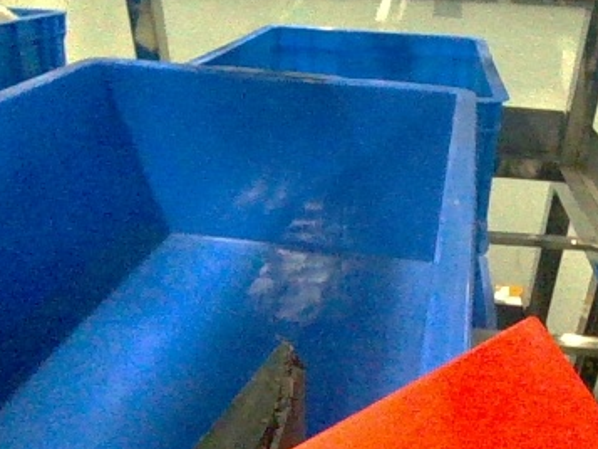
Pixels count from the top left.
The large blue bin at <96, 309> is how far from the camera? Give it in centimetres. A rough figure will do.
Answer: About 58cm.
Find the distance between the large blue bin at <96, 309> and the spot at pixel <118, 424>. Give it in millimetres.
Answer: I'd say 142mm.
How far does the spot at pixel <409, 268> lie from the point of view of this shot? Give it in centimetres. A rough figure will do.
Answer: 62cm from the camera.
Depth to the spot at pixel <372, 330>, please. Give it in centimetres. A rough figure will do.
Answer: It's about 54cm away.
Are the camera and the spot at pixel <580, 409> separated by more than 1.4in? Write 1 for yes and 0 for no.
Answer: 1
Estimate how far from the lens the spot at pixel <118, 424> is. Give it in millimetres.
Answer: It's 457mm away.
